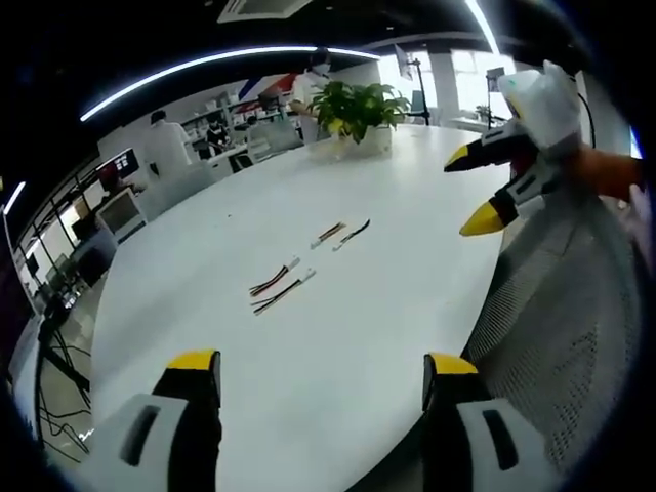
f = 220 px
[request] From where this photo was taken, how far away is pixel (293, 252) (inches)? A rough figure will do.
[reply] ~14 inches.
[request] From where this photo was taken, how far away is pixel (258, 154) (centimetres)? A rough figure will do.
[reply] ~252 centimetres.
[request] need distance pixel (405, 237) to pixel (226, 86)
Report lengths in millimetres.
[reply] ~6269 millimetres.
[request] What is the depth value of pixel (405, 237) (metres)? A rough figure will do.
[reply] ~0.34 metres.
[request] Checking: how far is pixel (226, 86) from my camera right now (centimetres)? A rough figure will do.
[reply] ~389 centimetres.
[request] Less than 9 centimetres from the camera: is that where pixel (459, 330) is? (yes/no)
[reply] No.
